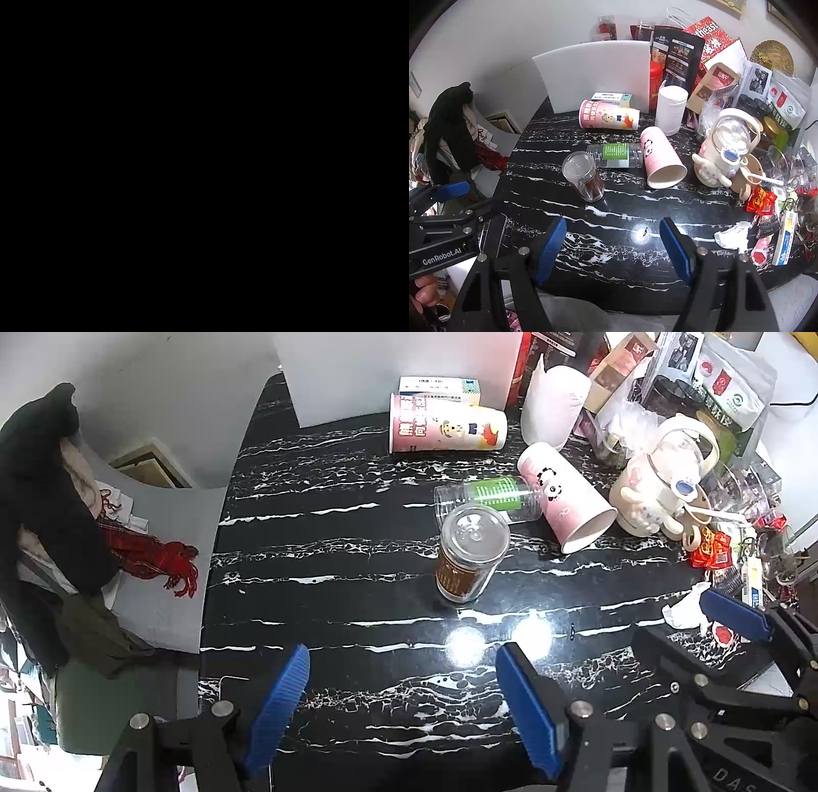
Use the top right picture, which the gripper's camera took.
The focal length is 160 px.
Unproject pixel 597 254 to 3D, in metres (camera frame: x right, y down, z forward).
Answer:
(-0.032, 0.165, 0.302)

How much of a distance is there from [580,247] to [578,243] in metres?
0.01

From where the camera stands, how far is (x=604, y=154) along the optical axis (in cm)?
35.2

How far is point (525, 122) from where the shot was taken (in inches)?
36.91

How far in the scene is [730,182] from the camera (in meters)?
0.24

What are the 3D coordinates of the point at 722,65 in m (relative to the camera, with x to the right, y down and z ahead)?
(0.269, -0.273, 0.240)

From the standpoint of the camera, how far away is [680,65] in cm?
32.4

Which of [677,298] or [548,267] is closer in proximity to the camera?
[548,267]

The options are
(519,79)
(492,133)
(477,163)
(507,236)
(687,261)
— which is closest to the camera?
(687,261)

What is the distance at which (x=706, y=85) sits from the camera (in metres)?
0.31

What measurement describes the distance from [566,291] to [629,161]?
329 millimetres

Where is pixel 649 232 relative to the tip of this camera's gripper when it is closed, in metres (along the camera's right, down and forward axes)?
(0.079, 0.083, 0.182)

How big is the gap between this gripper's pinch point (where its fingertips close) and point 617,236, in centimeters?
20.8

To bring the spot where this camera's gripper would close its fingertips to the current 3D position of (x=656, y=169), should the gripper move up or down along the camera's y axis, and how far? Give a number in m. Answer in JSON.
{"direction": "up", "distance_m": 0.050}

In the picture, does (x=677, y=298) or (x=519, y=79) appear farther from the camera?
(x=519, y=79)

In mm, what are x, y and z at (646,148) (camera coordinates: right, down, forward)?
(76, -64, 346)

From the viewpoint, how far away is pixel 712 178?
10.76 inches

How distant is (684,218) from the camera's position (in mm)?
314

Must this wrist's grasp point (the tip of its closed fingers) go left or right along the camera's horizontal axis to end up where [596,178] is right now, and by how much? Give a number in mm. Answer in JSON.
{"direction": "left", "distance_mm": 30}

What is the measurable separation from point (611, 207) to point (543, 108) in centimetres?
51.9

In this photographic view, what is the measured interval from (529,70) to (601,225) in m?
0.79

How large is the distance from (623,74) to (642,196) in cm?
33.1

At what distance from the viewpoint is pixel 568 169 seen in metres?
0.27

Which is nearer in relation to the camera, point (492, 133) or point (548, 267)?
point (548, 267)

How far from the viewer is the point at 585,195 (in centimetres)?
32.0

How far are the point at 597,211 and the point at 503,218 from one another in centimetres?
27.5

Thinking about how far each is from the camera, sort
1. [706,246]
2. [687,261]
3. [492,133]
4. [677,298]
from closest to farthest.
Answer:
[687,261] → [677,298] → [706,246] → [492,133]
